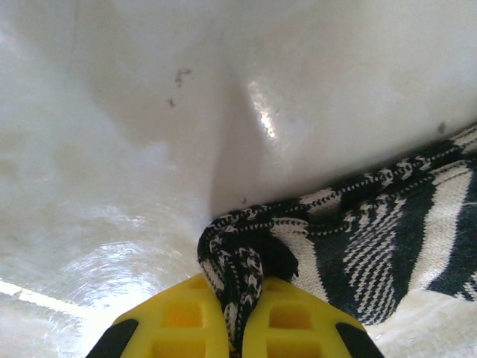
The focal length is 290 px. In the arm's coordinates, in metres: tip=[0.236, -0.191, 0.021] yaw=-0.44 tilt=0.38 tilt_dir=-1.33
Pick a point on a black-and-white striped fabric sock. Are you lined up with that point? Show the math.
Black-and-white striped fabric sock: at (390, 231)
Spot straight below the gripper: (228, 259)
Gap right in the image: about 0.050 m
Gap up in the image: about 0.014 m
Image right, in the arm's axes = (cos(yaw), sin(yaw)) = (cos(-0.44), sin(-0.44)) = (0.905, -0.426)
Image up, in the arm's axes = (-sin(yaw), cos(yaw)) = (0.426, 0.905)
Move = gap right * image right + gap up * image up = 0.050 * (0.905, -0.426) + 0.014 * (0.426, 0.905) = (0.051, -0.009) m
Target = tip + move = (0.236, -0.191) + (0.051, -0.009) = (0.287, -0.200) m
Distance to move = sqrt(0.051^2 + (-0.009)^2) = 0.052 m
Lined up (within 0.02 m)? 0.052 >= 0.02, so no
